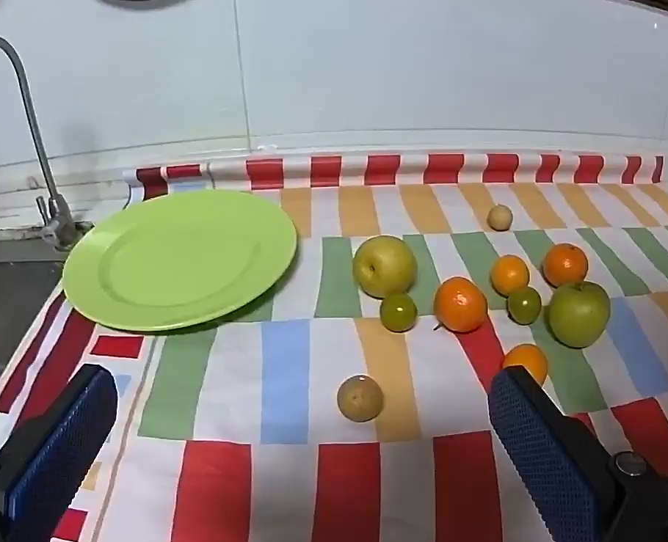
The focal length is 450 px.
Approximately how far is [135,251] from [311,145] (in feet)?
0.783

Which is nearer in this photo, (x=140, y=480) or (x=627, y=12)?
(x=140, y=480)

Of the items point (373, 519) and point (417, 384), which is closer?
point (373, 519)

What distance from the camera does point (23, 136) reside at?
0.482 meters

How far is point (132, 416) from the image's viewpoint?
267mm

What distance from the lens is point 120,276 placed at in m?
0.384

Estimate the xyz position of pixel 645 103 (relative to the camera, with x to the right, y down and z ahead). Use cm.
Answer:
(44.8, -22.6, 49.7)

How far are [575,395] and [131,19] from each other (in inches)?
21.99

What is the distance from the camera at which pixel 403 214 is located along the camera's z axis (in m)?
0.475

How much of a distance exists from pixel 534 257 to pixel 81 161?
1.791 feet

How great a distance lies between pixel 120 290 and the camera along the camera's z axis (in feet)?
1.212

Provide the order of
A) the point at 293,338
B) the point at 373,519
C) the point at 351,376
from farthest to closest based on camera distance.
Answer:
the point at 293,338
the point at 351,376
the point at 373,519

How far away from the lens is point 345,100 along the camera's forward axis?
49.3 cm

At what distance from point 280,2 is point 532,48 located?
301 millimetres

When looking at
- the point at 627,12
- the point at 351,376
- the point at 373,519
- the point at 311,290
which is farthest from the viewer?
the point at 627,12

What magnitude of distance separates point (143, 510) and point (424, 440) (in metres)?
0.171

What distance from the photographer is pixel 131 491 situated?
0.224 meters

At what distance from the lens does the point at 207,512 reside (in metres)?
0.219

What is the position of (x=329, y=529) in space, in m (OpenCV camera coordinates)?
(0.000, 0.139, 0.214)

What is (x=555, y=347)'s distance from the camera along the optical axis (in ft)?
1.030

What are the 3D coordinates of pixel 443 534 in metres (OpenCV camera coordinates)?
(0.060, 0.141, 0.208)

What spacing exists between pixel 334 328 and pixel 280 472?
4.95 inches

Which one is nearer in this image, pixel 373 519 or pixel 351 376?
pixel 373 519
